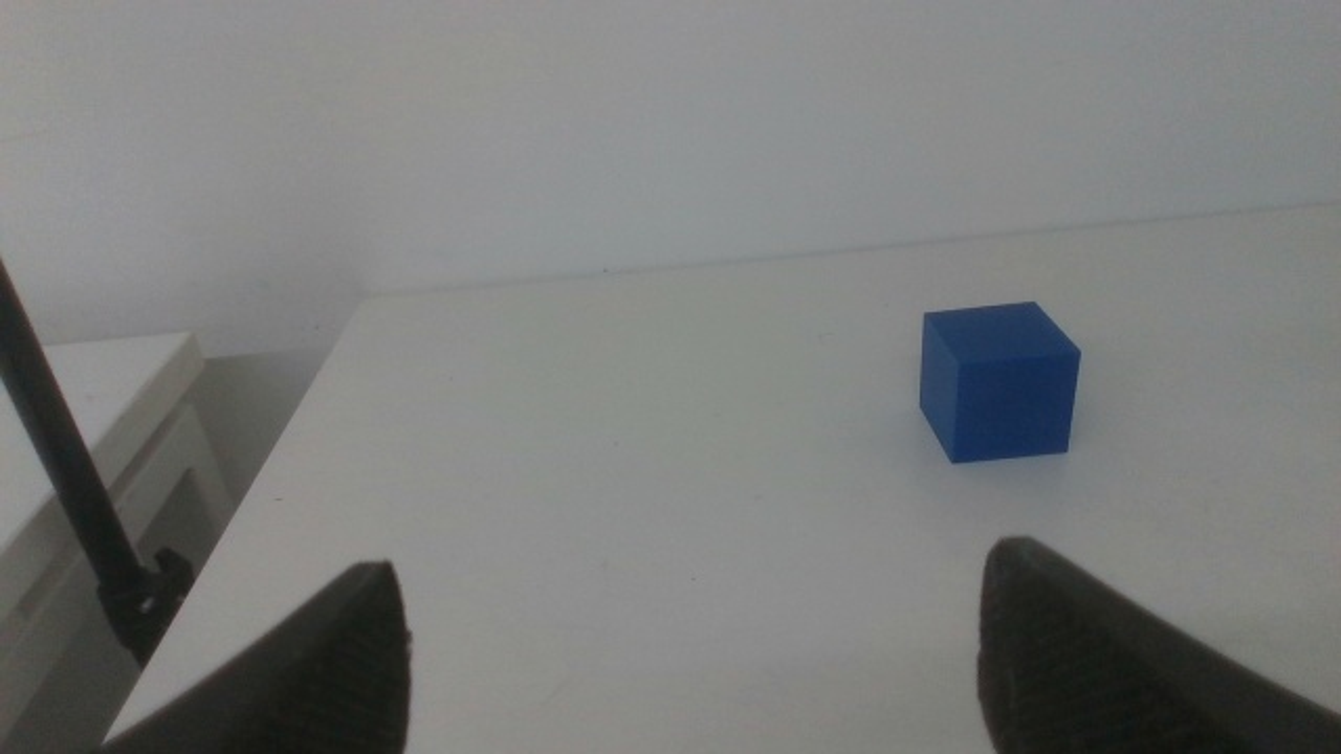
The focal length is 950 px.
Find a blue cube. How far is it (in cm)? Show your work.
Pixel: (998, 355)
Endpoints: (921, 389), (1078, 374)
Size in pixels = sqrt((1078 - 921)**2 + (389 - 374)**2) = 158 px
Physical size ~ 6.7 cm
Depth = focal length * physical size / size in pixels = 950 * 6.7 / 158 = 40.3 cm
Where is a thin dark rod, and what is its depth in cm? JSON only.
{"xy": [30, 380], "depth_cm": 40.3}
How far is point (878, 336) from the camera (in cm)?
51.6
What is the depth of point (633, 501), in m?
0.405
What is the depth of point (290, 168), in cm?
59.5
